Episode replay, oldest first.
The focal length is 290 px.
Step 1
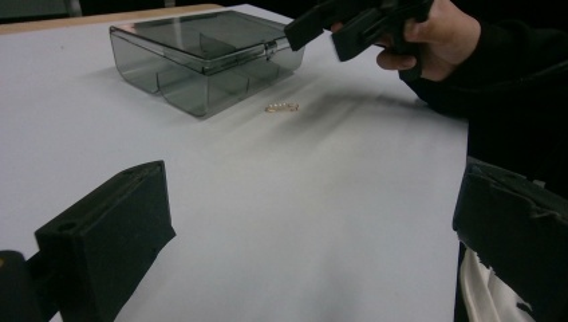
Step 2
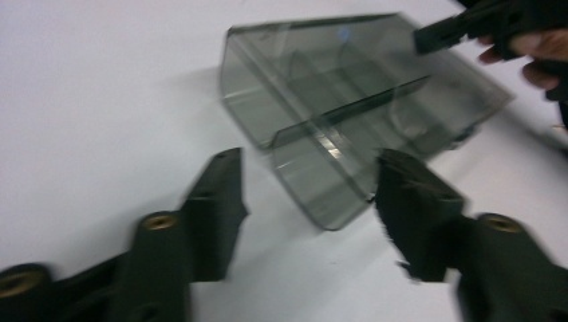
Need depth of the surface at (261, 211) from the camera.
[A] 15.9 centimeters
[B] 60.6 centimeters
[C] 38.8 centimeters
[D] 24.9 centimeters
[A] 15.9 centimeters
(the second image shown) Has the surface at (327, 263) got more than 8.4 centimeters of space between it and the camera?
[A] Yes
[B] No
[A] Yes
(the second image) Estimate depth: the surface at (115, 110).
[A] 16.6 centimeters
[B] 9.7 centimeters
[A] 16.6 centimeters
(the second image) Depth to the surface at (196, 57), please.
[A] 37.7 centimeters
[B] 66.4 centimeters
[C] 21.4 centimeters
[C] 21.4 centimeters
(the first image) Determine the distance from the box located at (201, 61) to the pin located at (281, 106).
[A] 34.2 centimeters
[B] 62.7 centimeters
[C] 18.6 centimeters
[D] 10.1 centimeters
[D] 10.1 centimeters
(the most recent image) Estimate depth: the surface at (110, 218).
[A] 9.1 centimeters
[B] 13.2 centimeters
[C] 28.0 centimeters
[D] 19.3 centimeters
[B] 13.2 centimeters
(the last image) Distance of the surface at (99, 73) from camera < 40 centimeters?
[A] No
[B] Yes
[B] Yes
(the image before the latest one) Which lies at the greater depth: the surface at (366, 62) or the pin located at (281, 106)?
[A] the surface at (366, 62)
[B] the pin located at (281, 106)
[A] the surface at (366, 62)
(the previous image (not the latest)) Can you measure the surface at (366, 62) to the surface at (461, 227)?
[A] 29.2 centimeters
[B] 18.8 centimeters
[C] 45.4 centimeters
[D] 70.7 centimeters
[C] 45.4 centimeters
